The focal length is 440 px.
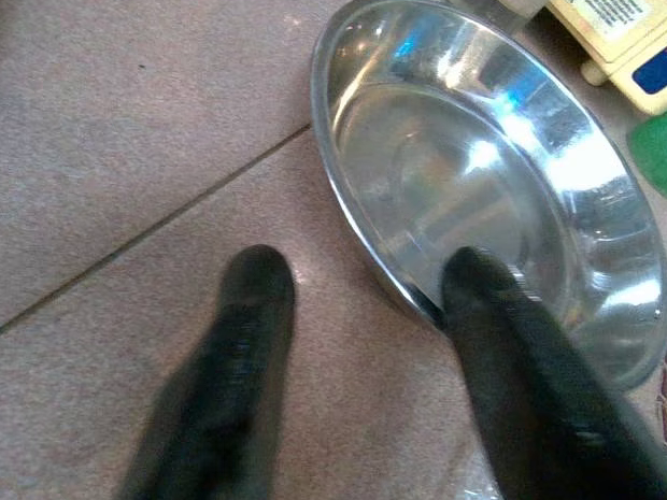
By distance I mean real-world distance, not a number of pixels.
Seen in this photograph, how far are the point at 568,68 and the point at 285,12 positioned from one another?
0.204 metres

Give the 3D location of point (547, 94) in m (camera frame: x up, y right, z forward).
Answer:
(0.072, 0.099, 0.197)

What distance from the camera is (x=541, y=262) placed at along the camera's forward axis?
18.3 cm

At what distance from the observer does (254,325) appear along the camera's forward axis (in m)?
0.074

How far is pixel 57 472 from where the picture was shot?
0.298ft

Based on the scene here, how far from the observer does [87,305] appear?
4.15 inches

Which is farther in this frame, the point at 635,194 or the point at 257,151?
the point at 635,194

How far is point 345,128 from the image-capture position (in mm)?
162

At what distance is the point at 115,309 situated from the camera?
0.354 feet

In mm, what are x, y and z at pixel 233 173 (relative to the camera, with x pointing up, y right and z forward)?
(24, -32, 139)

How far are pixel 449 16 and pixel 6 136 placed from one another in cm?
16.3

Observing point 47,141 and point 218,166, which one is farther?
point 218,166

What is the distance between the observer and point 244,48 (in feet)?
0.533

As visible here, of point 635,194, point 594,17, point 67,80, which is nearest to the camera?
point 67,80

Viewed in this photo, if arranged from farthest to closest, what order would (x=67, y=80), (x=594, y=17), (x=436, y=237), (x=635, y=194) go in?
1. (x=594, y=17)
2. (x=635, y=194)
3. (x=436, y=237)
4. (x=67, y=80)

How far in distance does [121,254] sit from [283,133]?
0.070 metres

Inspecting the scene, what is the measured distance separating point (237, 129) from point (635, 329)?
160 millimetres

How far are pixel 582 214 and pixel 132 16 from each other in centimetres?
20.0

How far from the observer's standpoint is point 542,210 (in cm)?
19.7

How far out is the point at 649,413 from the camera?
0.600 ft

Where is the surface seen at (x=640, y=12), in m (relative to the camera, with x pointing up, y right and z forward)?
(0.133, 0.171, 0.238)

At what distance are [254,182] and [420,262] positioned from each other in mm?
64

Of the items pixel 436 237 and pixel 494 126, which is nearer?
pixel 436 237
